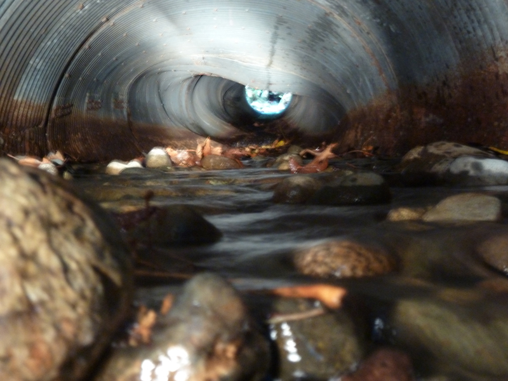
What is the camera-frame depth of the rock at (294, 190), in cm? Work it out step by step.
Opposite edges: (274, 187), (321, 187)
Physical size across the view ≈ 8.3 cm
Apparent size = 321 - 274 = 47 px
Focal length ≈ 1140 px
Depth = focal length · physical size / apparent size = 1140 · 8.3 / 47 = 201.3 cm
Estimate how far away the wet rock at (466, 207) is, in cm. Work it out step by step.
Opposite edges: (423, 215), (501, 213)
Physical size across the view ≈ 10.7 cm
Apparent size = √((501 - 423)² + (215 - 213)²) = 78 px
Depth = focal length · physical size / apparent size = 1140 · 10.7 / 78 = 156.4 cm
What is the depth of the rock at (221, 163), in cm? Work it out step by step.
Opposite edges: (200, 164), (241, 164)
Physical size across the view ≈ 15.0 cm
Apparent size = 241 - 200 = 41 px
Depth = focal length · physical size / apparent size = 1140 · 15.0 / 41 = 417.1 cm
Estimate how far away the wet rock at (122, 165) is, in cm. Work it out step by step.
Opposite edges: (105, 167), (143, 167)
Physical size across the view ≈ 12.4 cm
Apparent size = 143 - 105 = 38 px
Depth = focal length · physical size / apparent size = 1140 · 12.4 / 38 = 372.0 cm
